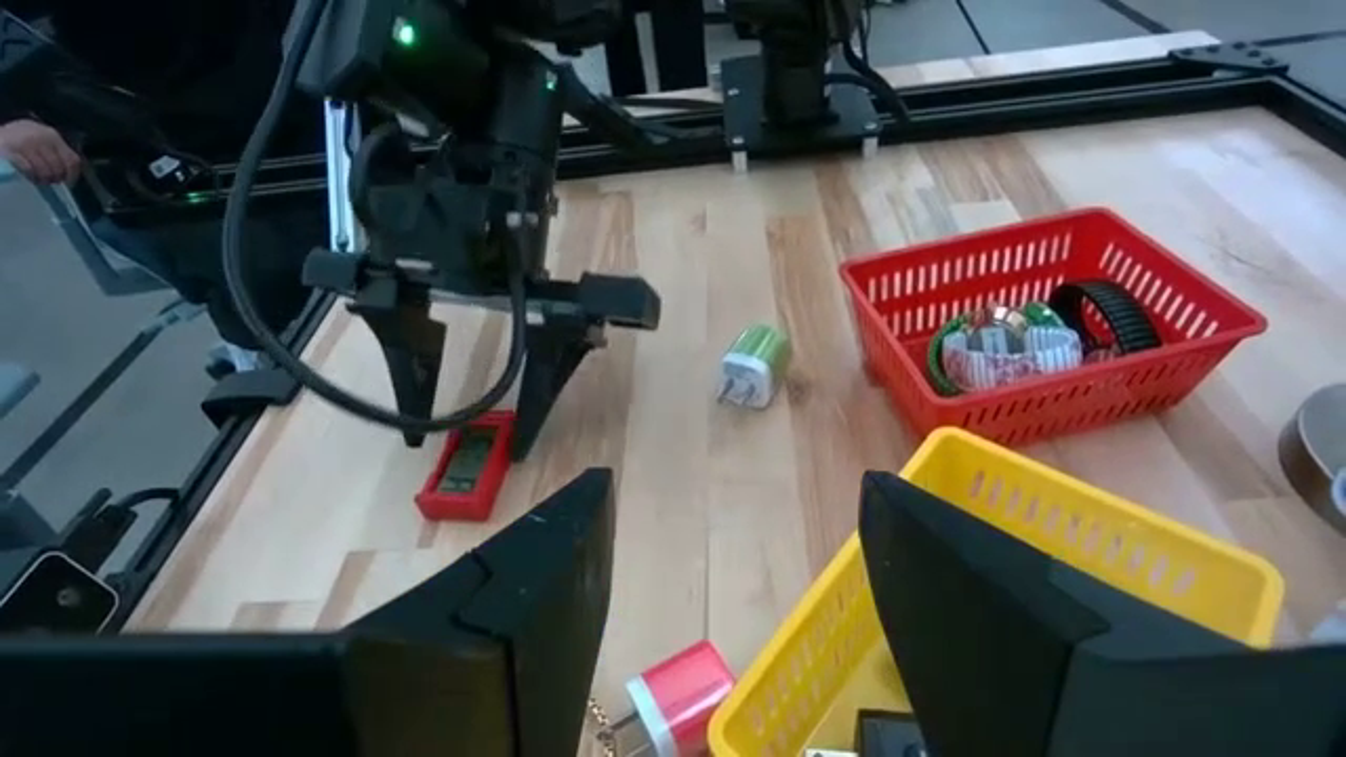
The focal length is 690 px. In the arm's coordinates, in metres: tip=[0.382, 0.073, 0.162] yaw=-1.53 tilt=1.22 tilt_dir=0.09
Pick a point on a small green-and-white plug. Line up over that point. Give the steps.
Small green-and-white plug: pixel (749, 362)
Spot straight below the gripper: below the picture
Error right in the picture: about 0.008 m
Error up in the picture: about 0.204 m
Picture right, in the arm's axes = (cos(yaw), sin(yaw)) = (cos(-1.53), sin(-1.53)) = (0.041, -0.999)
Picture up, in the arm's axes = (-sin(yaw), cos(yaw)) = (0.999, 0.041)
Move = error right * picture right + error up * picture up = 0.008 * (0.041, -0.999) + 0.204 * (0.999, 0.041) = (0.204, 0.000) m
Goal = tip + move = (0.382, 0.073) + (0.204, 0.000) = (0.586, 0.073) m
Distance to move = sqrt(0.204^2 + 0.000^2) = 0.204 m
Lined up before the move (within 0.02 m)? 0.204 >= 0.02, so no
